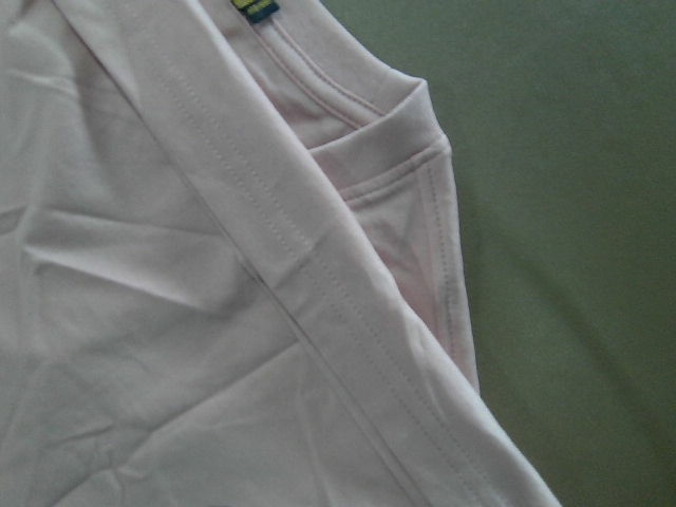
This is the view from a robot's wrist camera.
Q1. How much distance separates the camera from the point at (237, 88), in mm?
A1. 165 mm

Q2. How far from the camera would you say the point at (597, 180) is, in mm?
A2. 163 mm

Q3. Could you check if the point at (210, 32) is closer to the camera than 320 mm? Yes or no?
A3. Yes

